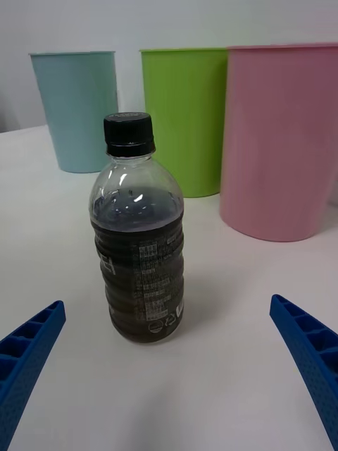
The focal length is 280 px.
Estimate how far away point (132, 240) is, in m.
0.180
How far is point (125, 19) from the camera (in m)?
0.610
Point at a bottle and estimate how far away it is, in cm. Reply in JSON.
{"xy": [139, 232], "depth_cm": 17.8}
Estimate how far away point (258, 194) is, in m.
0.345
